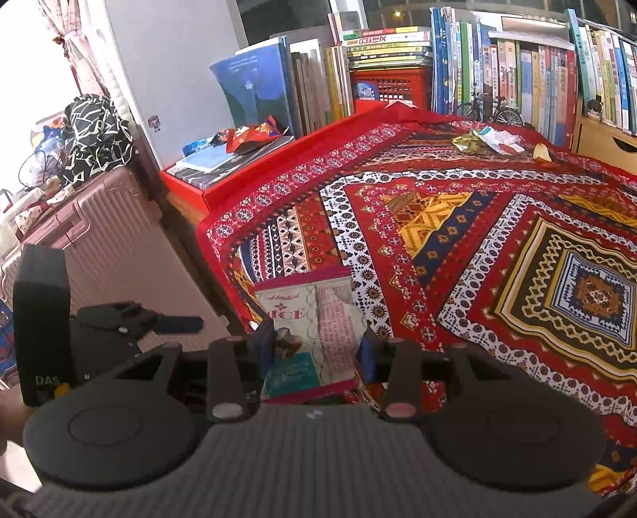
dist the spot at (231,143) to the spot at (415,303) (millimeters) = 482
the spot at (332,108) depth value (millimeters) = 720
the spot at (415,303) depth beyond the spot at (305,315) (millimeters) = 137
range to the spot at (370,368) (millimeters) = 94
